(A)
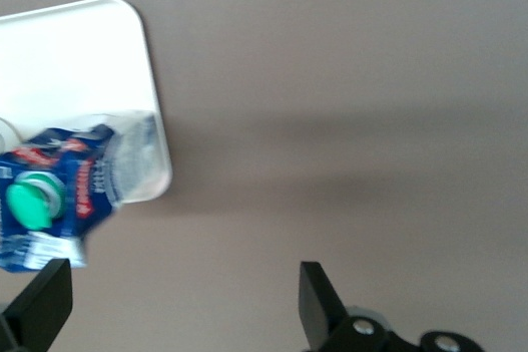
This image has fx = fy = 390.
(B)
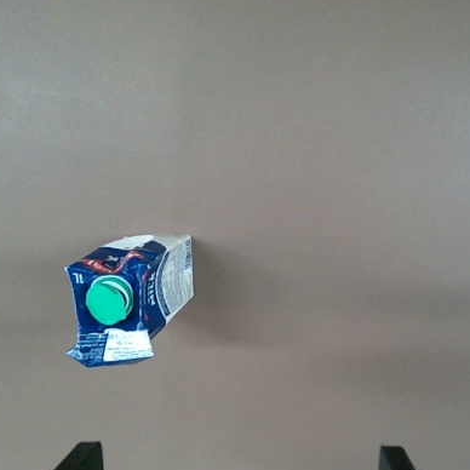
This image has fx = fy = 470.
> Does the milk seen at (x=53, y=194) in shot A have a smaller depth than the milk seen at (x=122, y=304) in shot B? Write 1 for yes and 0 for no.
1
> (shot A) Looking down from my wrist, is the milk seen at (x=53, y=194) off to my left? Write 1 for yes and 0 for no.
1
